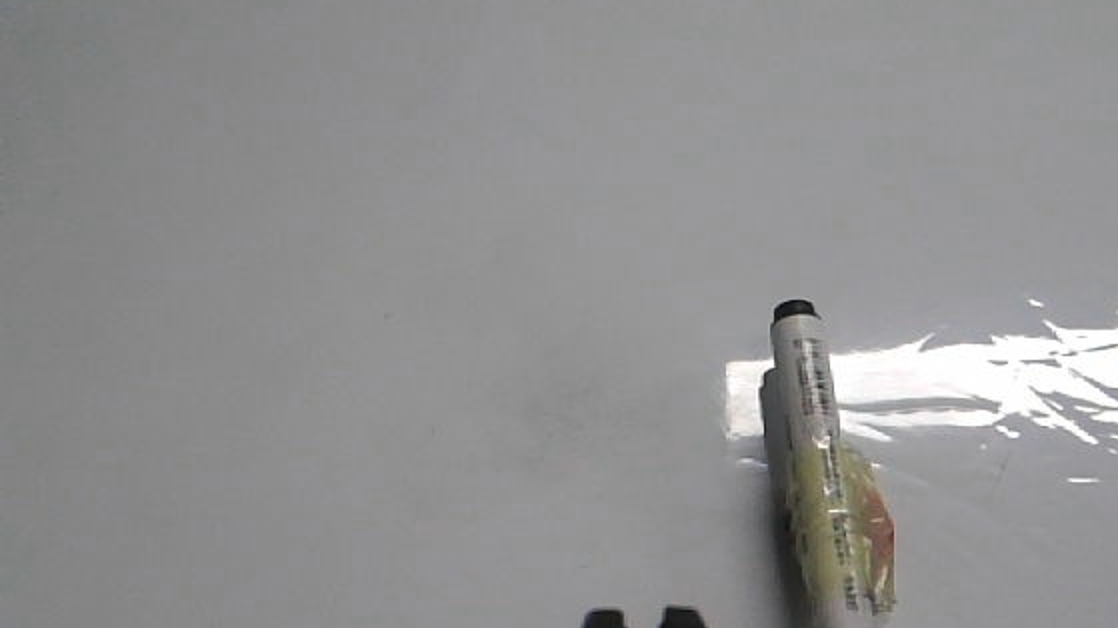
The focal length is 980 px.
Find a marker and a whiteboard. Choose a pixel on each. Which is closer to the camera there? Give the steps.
Marker: at (829, 521), depth ≈ 26.4 cm
Whiteboard: at (361, 261), depth ≈ 33.4 cm
Compare the depths: 26.4 < 33.4
Closer: marker
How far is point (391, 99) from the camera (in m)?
0.363
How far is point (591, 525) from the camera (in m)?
0.292
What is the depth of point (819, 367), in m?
0.286
